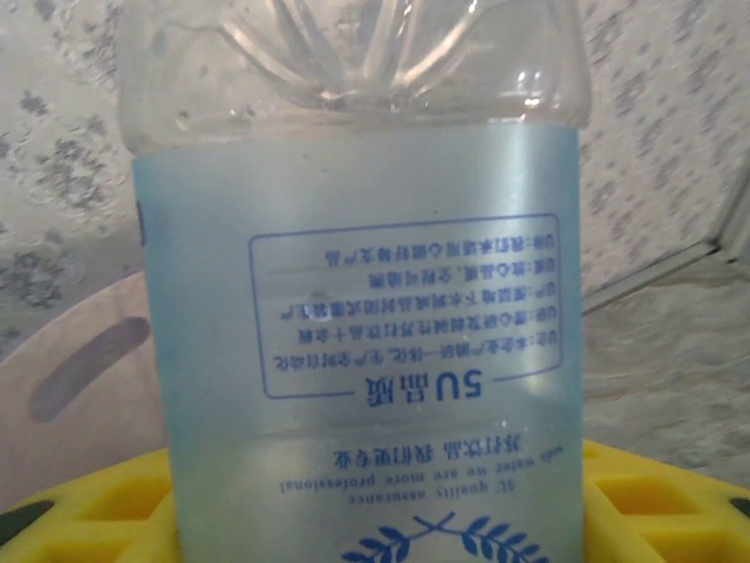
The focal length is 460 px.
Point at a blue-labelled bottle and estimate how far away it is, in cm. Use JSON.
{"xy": [355, 167], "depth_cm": 4.8}
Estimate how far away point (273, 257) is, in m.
0.049
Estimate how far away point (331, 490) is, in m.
0.050
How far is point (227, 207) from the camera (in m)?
0.049
